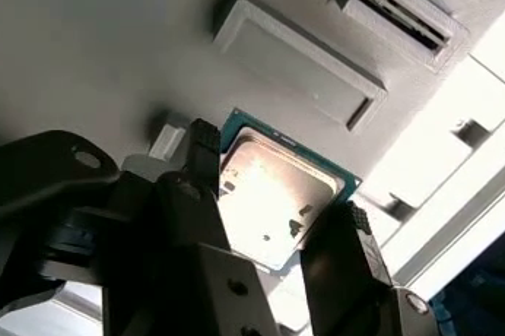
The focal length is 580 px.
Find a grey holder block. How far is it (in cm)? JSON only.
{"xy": [280, 51], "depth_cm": 18.3}
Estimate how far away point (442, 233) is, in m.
0.238
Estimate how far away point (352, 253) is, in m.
0.140
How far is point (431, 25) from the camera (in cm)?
16.5
